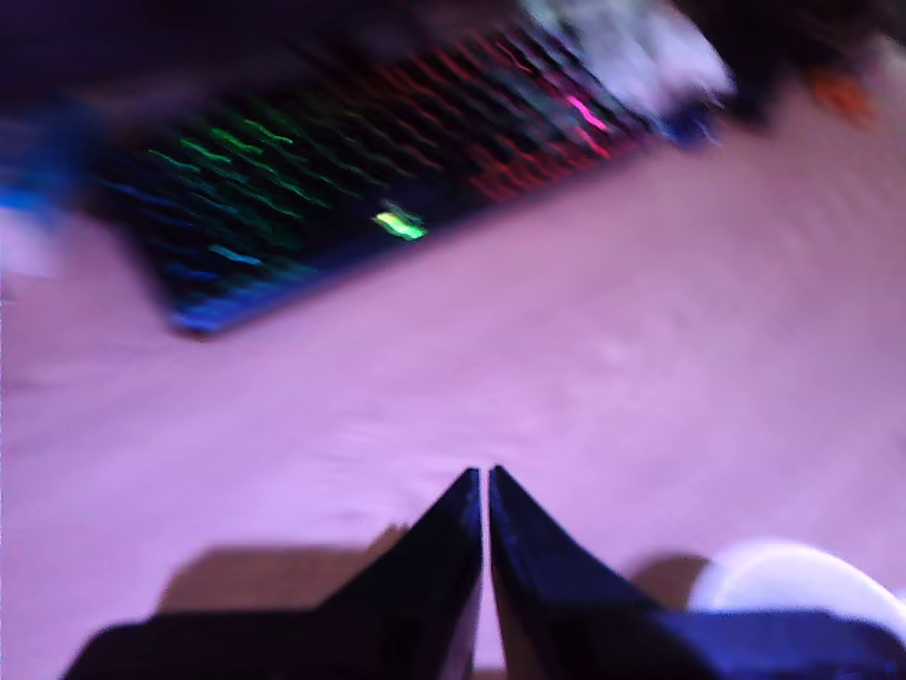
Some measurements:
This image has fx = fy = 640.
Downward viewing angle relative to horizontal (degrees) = 52 degrees
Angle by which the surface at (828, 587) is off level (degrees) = 72 degrees
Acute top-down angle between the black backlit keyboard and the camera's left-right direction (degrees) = 36 degrees
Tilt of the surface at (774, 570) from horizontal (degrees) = 61 degrees
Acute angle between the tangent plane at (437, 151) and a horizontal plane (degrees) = 8 degrees
